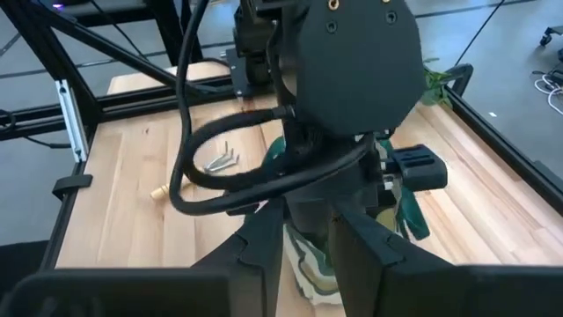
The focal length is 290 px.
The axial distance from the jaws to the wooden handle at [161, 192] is 30.9 cm.
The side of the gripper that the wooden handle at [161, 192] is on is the left.
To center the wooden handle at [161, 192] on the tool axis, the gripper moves 19.9 cm left and 15.1 cm down.
